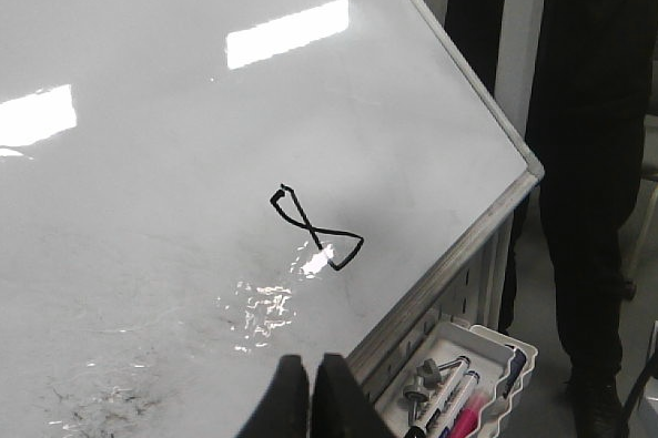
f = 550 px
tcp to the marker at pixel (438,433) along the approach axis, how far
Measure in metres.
0.309 metres
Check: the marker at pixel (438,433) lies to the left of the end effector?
no
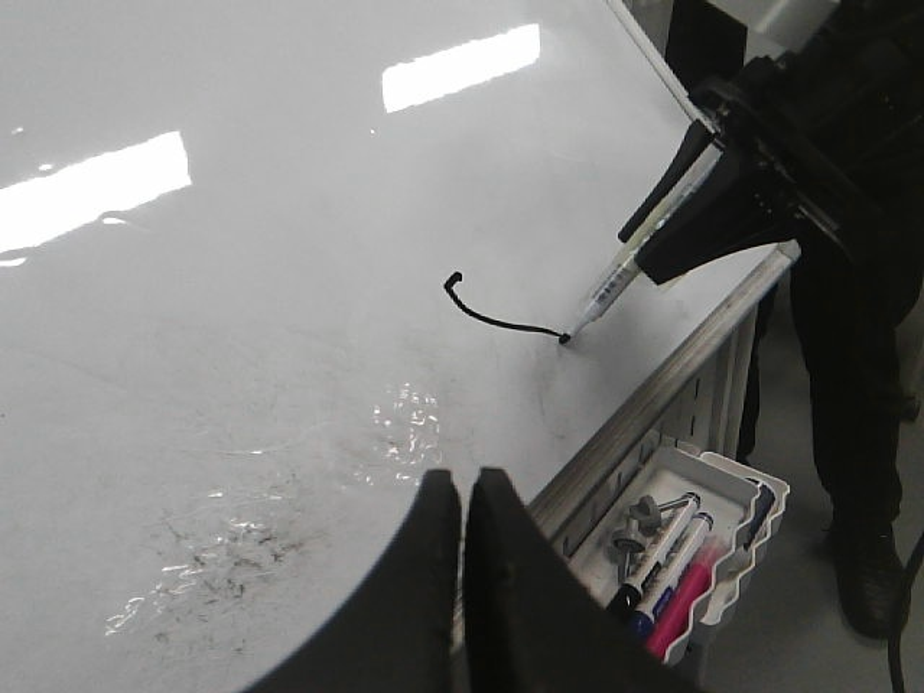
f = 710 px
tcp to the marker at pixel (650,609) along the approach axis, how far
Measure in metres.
0.283 metres
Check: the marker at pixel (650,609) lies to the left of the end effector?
no
